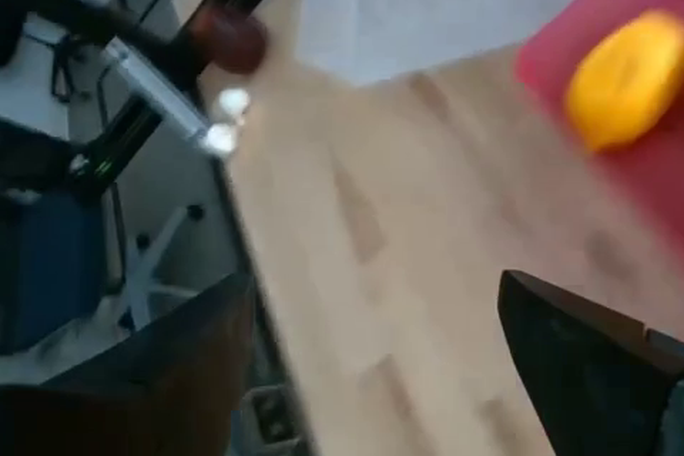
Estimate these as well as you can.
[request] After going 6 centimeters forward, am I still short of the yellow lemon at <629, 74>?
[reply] yes
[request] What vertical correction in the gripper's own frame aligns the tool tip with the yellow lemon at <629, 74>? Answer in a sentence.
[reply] The up/down move of the end effector in its own frame that lines it up with the yellow lemon at <629, 74> is 3.9 centimeters up.
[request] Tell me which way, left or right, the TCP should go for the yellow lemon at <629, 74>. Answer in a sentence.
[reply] The side of the gripper that the yellow lemon at <629, 74> is on is the right.
